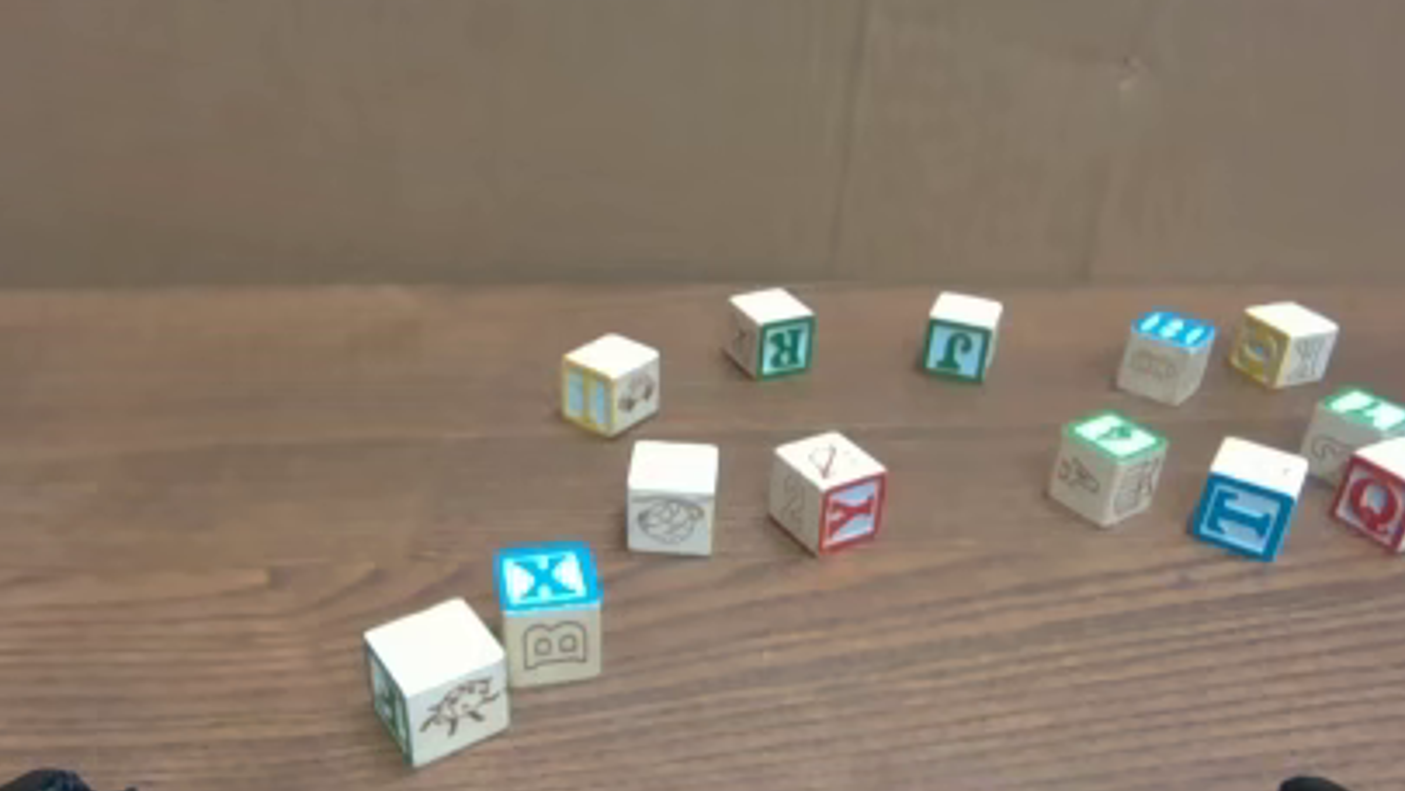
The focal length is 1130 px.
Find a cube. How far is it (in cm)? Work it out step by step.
Position in the image: (431, 650)
Opposite edges: (413, 617), (466, 749)
Size in the image = √((466 - 413)² + (749 - 617)²) = 142 px
Real size ≈ 4.0 cm
Distance from the camera = focal length × real size / size in the image = 1130 × 4.0 / 142 = 31.8 cm
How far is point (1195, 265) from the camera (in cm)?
64.1
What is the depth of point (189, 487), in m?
0.437
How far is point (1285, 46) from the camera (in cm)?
58.0
